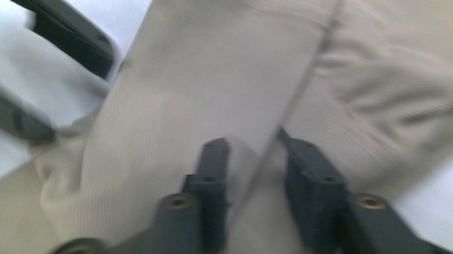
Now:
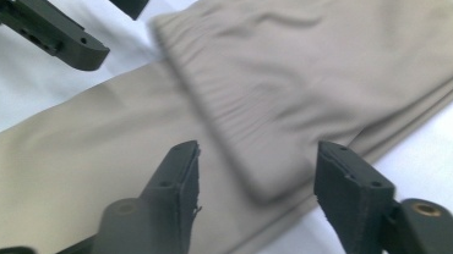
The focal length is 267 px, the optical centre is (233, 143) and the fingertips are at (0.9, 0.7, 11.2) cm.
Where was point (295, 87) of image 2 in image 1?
[366, 60]
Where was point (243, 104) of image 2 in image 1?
[304, 85]
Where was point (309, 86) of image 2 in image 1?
[382, 58]
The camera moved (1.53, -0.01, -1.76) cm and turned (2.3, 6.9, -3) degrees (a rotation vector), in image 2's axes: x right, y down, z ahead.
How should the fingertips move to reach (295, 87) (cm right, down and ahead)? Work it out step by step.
Match in image 1: (366, 60)
Lens distortion: small
With the camera's turn undone = (366, 60) rotated by (-2.3, -6.9, 3) degrees = (330, 81)
Shift in x = 330 - 295 = 35 px
Pixels from centre = 330 - 233 = 97 px
Depth = (focal length * move right - pixels from centre * move ahead) / shift = (267 * 1.53 - 97 * (-1.76)) / 35 = (408.51 - (-170.72)) / 35 = 579.23 / 35 = 16.5 cm
Right of the camera = (x - centre x) * depth / focal length = (295 - 233) * 16.5 / 267 = 3.8 cm
Down from the camera = (y - centre y) * depth / focal length = (87 - 143) * 16.5 / 267 = -3.5 cm
Offset = (right, down, depth) - fingertips = (3.8, -3.5, 16.5) - (0.9, 0.7, 11.2) = (2.9, -4.2, 5.3) cm
Is that point where the fingertips would close? no
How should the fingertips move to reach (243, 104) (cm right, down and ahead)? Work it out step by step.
Match in image 1: (304, 85)
Lens distortion: small
With the camera's turn undone = (304, 85) rotated by (-2.3, -6.9, 3) degrees = (273, 100)
Shift in x = 273 - 243 = 30 px
Pixels from centre = 273 - 233 = 40 px
Depth = (focal length * move right - pixels from centre * move ahead) / shift = (267 * 1.53 - 40 * (-1.76)) / 30 = (408.51 - (-70.4)) / 30 = 478.91 / 30 = 16.0 cm
Right of the camera = (x - centre x) * depth / focal length = (243 - 233) * 16.0 / 267 = 0.6 cm
Down from the camera = (y - centre y) * depth / focal length = (104 - 143) * 16.0 / 267 = -2.3 cm
Offset = (right, down, depth) - fingertips = (0.6, -2.3, 16.0) - (0.9, 0.7, 11.2) = (-0.3, -3.0, 4.8) cm
Is that point where the fingertips would close? no
